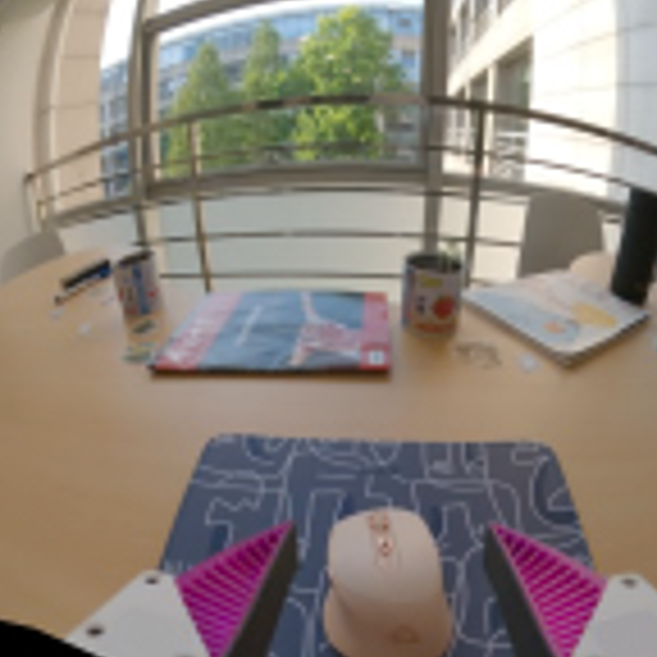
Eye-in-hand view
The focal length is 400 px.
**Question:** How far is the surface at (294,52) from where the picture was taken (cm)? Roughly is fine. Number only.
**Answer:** 155

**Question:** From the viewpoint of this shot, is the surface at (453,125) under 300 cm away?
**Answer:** Yes.

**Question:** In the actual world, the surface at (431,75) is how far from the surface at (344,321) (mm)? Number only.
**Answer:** 1511

